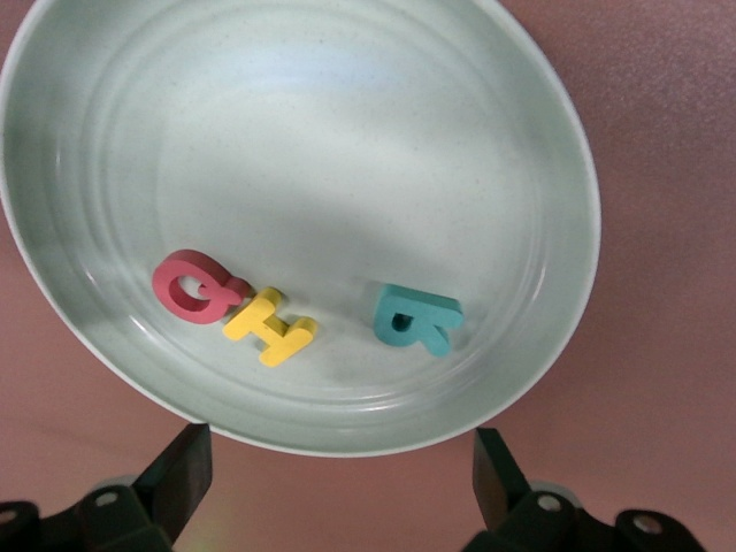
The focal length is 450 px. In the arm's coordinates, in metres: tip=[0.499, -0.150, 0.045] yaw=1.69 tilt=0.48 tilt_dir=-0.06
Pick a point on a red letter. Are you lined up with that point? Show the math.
Red letter: at (196, 288)
Spot straight below the gripper: (357, 364)
Gap right in the picture ≈ -0.068 m
Gap up in the picture ≈ 0.037 m
Picture right, in the arm's axes = (cos(yaw), sin(yaw)) = (cos(1.69), sin(1.69)) = (-0.119, 0.993)
Picture up, in the arm's axes = (-sin(yaw), cos(yaw)) = (-0.993, -0.119)
Move = gap right × picture right + gap up × picture up = -0.068 × (-0.119, 0.993) + 0.037 × (-0.993, -0.119) = (-0.029, -0.072) m
New position = tip + move = (0.499, -0.150) + (-0.029, -0.072) = (0.470, -0.222) m
Distance to move = √((-0.029)² + (-0.072)²) = 0.078 m
Lined up (within 0.02 m)? 0.078 ≥ 0.02, so no
